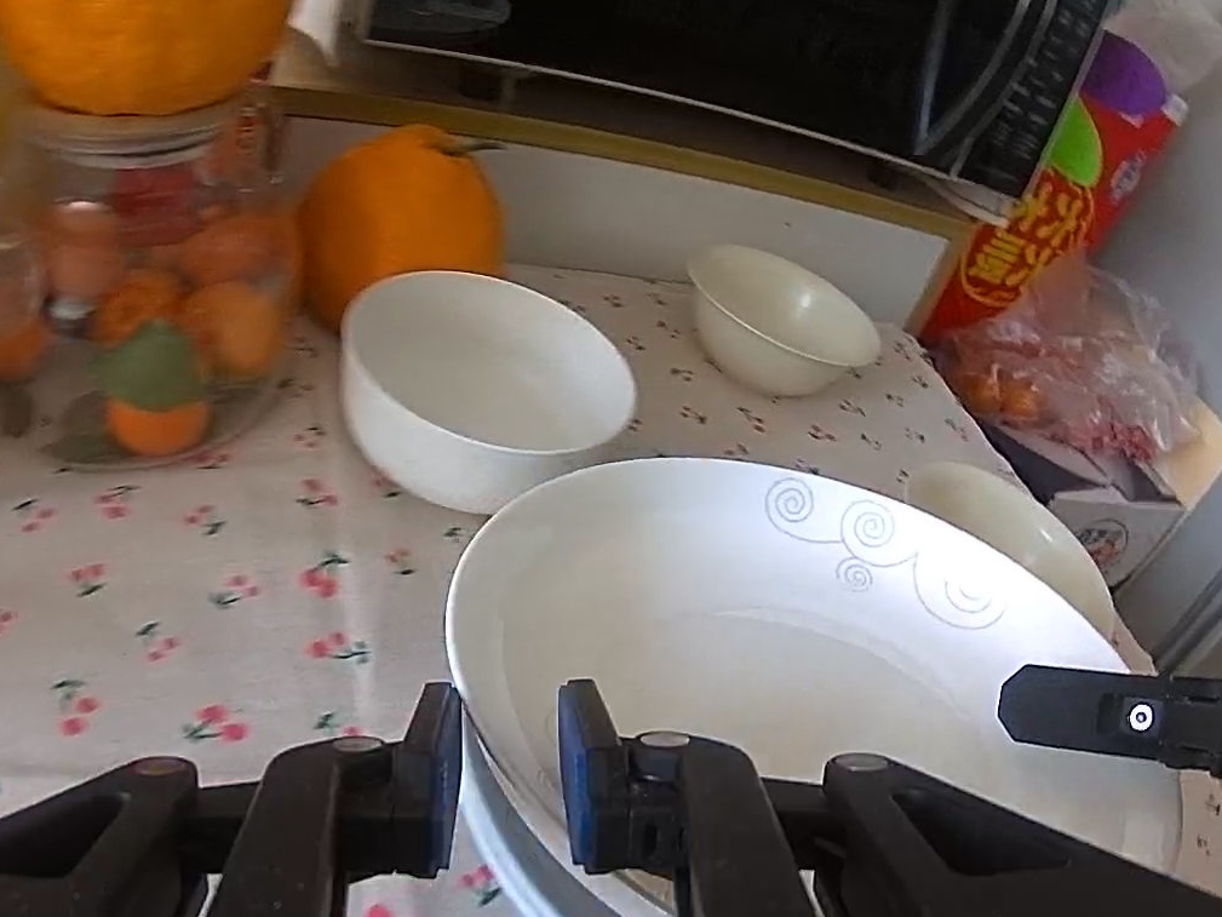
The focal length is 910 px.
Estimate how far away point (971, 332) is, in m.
0.755
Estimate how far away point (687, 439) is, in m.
0.415
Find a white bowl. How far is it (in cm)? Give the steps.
Position in the image: (480, 389)
Opposite edges: (342, 392), (635, 392)
Size in the image = 635 - 342 = 293 px
Physical size: about 11.1 cm
Distance = focal length * physical size / size in the image = 910 * 11.1 / 293 = 34.5 cm
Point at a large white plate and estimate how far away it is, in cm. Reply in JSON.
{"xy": [803, 619], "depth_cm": 22.3}
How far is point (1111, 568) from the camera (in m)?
0.756
